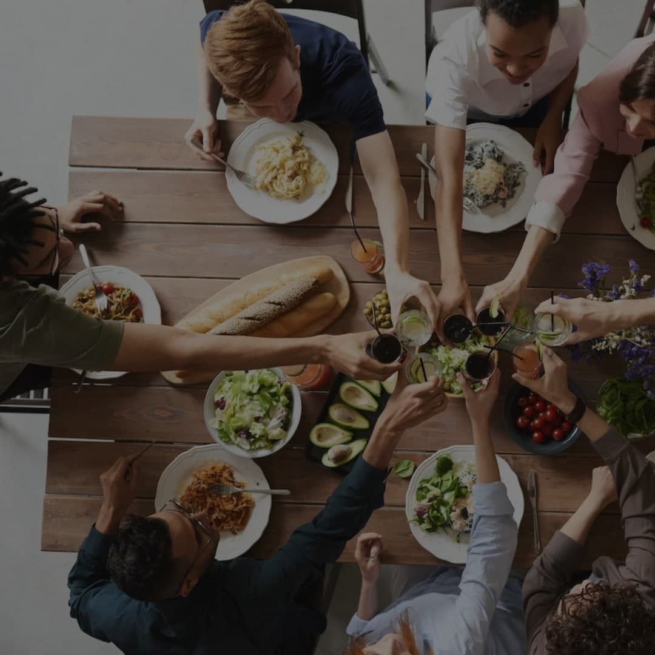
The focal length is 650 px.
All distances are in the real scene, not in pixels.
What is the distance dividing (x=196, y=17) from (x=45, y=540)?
2.87 metres

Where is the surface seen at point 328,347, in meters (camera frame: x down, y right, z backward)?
(0.06, 0.00, -1.97)

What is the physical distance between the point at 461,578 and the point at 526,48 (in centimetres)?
165

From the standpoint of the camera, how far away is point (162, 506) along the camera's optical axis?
7.12 feet

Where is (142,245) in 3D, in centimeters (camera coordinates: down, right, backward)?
(-29, -66, -233)

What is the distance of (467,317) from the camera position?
209 centimetres

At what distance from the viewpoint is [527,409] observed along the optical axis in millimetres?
2070

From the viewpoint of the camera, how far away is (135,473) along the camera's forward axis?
217 cm

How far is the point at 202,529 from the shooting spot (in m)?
2.01

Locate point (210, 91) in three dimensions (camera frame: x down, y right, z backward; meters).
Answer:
(-0.87, -0.43, -2.40)

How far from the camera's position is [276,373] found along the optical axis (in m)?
2.17

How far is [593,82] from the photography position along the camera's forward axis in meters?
2.05

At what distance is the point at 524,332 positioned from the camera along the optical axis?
203 centimetres

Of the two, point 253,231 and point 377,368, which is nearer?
point 377,368

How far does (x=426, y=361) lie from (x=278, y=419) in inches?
20.2

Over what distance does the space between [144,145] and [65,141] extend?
1.55 meters

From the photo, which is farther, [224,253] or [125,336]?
[224,253]

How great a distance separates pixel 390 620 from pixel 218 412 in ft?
2.97

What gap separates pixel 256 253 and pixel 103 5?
92.8 inches

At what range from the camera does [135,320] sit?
223cm

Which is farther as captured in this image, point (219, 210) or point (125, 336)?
point (219, 210)
